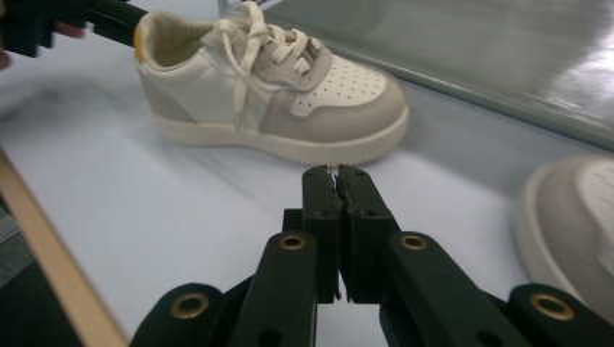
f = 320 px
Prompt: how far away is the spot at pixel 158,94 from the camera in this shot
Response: 18.0cm.

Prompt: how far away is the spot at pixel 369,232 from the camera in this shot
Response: 7.4cm.

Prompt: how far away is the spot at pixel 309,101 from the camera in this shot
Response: 16.1cm.

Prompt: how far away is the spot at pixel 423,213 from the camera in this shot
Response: 16.0cm.

